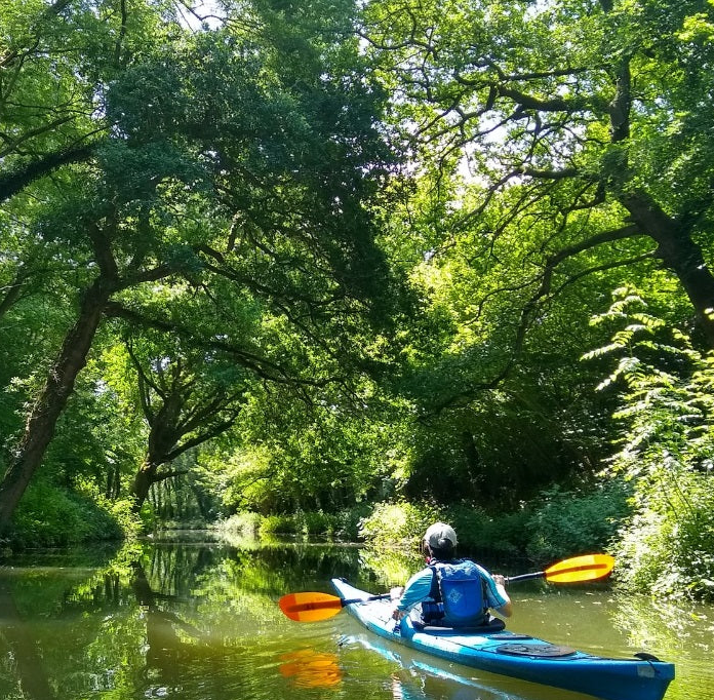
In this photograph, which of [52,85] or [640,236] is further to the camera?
[640,236]

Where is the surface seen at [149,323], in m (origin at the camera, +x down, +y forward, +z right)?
(-0.53, 14.36, -4.16)

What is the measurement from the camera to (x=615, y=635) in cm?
702

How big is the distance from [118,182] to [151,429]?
1751 centimetres

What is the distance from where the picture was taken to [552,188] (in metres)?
14.8

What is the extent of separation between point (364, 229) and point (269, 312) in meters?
3.25

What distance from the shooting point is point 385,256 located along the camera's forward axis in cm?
1196

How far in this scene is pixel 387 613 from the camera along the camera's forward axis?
7.34 meters

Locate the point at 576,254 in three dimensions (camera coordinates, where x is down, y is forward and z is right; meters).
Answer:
(-1.96, 14.72, 4.46)

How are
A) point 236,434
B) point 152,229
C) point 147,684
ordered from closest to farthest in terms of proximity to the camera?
point 147,684
point 152,229
point 236,434

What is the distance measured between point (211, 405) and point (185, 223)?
43.0 feet

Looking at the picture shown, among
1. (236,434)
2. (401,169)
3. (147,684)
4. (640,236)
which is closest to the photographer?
(147,684)

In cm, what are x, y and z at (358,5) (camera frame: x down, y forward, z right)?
(-612, 1275, 3)

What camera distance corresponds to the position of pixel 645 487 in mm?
9518

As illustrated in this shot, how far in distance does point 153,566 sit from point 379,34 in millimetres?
12255

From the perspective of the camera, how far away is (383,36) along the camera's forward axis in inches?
548

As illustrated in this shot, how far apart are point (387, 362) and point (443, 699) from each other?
8172 millimetres

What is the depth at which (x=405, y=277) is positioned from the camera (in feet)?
41.8

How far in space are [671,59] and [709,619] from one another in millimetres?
8601

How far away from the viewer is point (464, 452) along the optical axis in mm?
18462

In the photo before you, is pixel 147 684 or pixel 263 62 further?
pixel 263 62

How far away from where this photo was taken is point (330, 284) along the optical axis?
42.2 feet
